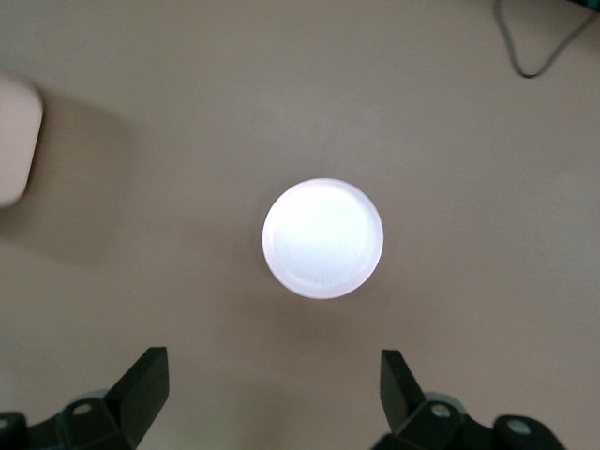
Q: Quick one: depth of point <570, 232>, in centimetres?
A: Depth: 56.4 cm.
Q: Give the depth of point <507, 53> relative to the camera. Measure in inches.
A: Looks like 21.1 in.
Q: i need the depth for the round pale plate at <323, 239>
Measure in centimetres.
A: The depth is 57.5 cm.
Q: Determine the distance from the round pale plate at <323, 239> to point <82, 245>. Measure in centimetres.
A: It comes to 39.4 cm.
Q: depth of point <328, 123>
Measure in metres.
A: 0.556 m.
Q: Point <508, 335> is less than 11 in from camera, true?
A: No.
